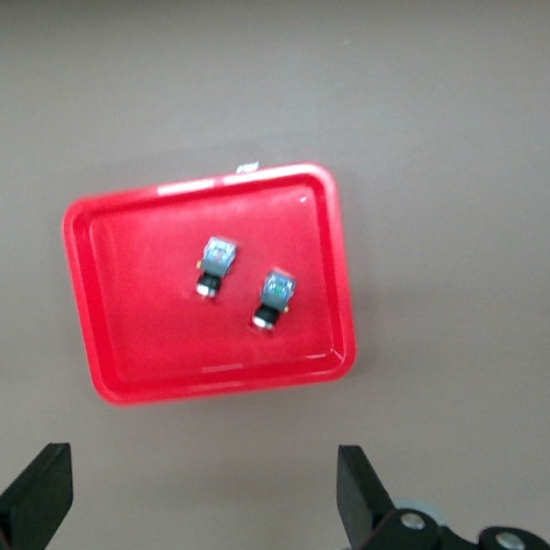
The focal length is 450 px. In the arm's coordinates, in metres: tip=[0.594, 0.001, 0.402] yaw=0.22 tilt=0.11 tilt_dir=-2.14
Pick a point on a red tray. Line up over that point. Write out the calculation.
Red tray: at (159, 342)
Spot straight below the gripper: (253, 278)
Gap right in the picture ≈ -0.123 m
Gap up in the picture ≈ -0.083 m
Picture right, in the arm's axes = (cos(yaw), sin(yaw)) = (cos(0.22), sin(0.22)) = (0.976, 0.218)
Picture up, in the arm's axes = (-sin(yaw), cos(yaw)) = (-0.218, 0.976)
Move = gap right × picture right + gap up × picture up = -0.123 × (0.976, 0.218) + (-0.083) × (-0.218, 0.976) = (-0.102, -0.108) m
Goal = tip + move = (0.594, 0.001) + (-0.102, -0.108) = (0.492, -0.107) m
Distance to move = √((-0.102)² + (-0.108)²) = 0.149 m
Lined up before the move (within 0.02 m)? 0.149 ≥ 0.02, so no
